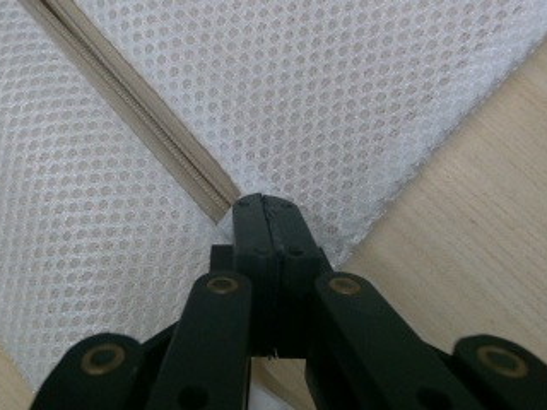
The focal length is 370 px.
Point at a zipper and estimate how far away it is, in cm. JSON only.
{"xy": [144, 115], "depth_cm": 12.1}
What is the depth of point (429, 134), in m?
0.109
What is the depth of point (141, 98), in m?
0.121
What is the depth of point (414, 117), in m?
0.102
